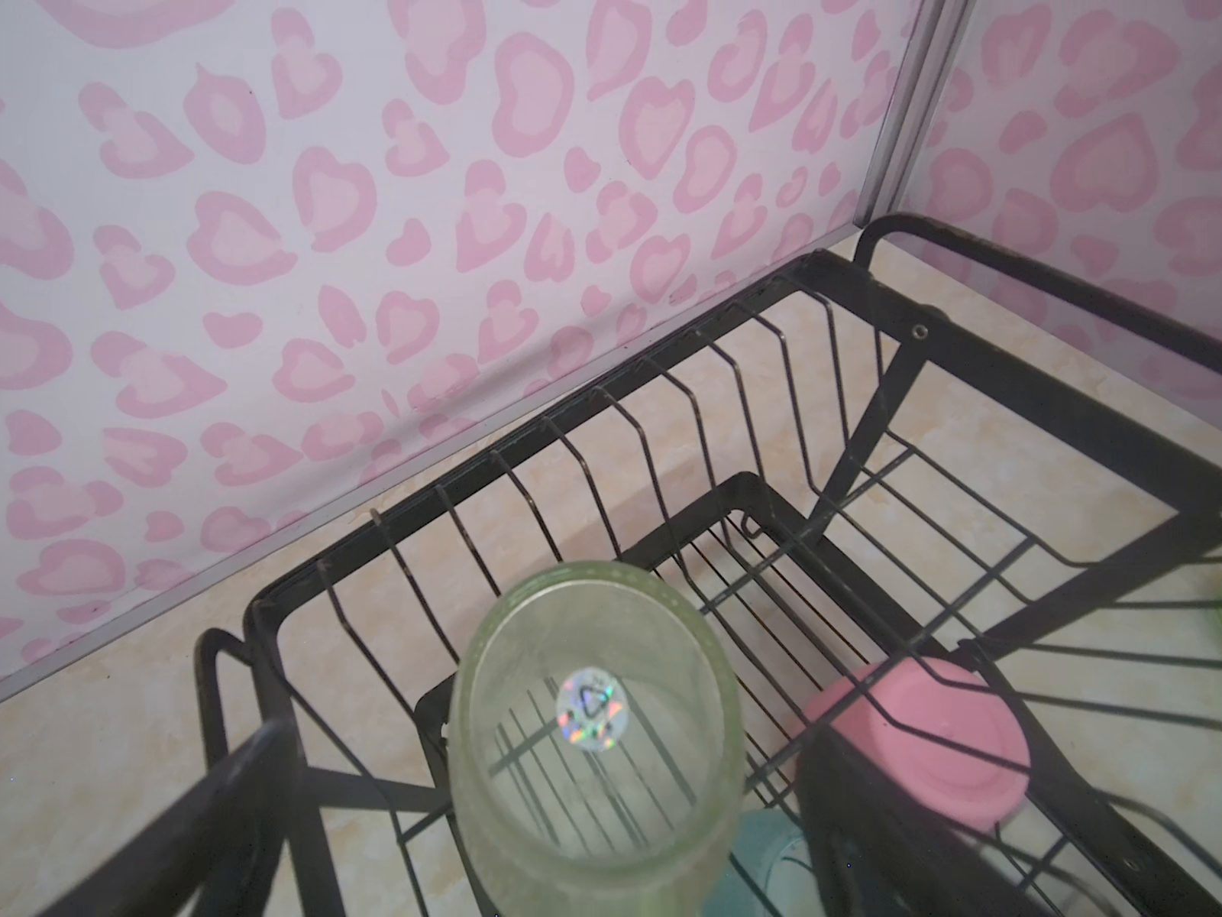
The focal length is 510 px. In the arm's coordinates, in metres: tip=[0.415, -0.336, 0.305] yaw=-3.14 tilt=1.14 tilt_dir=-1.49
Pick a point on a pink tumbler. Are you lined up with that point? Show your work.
Pink tumbler: pixel (965, 788)
Spot straight below the gripper: (536, 755)
Gap right in the picture ≈ 0.150 m
Gap up in the picture ≈ 0.010 m (as if seen from straight overhead; perspective puts the point's pixel below the landing spot)
Picture right, in the arm's axes = (cos(yaw), sin(yaw)) = (cos(-3.14), sin(-3.14)) = (-1.000, -0.002)
Picture up, in the arm's axes = (-sin(yaw), cos(yaw)) = (0.002, -1.000)
Move = gap right * picture right + gap up * picture up = 0.150 * (-1.000, -0.002) + 0.010 * (0.002, -1.000) = (-0.150, -0.010) m
Goal = tip + move = (0.415, -0.336) + (-0.150, -0.010) = (0.265, -0.346) m
Distance to move = sqrt((-0.150)^2 + (-0.010)^2) = 0.150 m
Lined up (within 0.02 m)? 0.150 >= 0.02, so no
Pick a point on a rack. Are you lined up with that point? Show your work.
Rack: pixel (767, 520)
Spot straight below the gripper: (536, 755)
Gap right in the picture ≈ 0.134 m
Gap up in the picture ≈ 0.181 m
Picture right, in the arm's axes = (cos(yaw), sin(yaw)) = (cos(-3.14), sin(-3.14)) = (-1.000, -0.002)
Picture up, in the arm's axes = (-sin(yaw), cos(yaw)) = (0.002, -1.000)
Move = gap right * picture right + gap up * picture up = 0.134 * (-1.000, -0.002) + 0.181 * (0.002, -1.000) = (-0.134, -0.181) m
Goal = tip + move = (0.415, -0.336) + (-0.134, -0.181) = (0.281, -0.517) m
Distance to move = sqrt((-0.134)^2 + (-0.181)^2) = 0.225 m
Lined up (within 0.02 m)? 0.225 >= 0.02, so no
